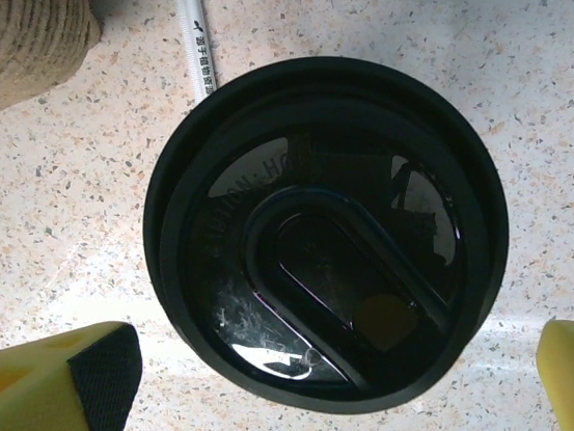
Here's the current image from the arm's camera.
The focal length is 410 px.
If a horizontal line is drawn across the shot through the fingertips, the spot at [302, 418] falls below it.
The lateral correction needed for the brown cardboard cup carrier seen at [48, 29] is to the left.
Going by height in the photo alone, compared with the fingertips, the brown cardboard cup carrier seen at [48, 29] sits higher.
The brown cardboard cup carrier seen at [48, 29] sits 5 in from the camera.
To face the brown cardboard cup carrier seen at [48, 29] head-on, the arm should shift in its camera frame up.
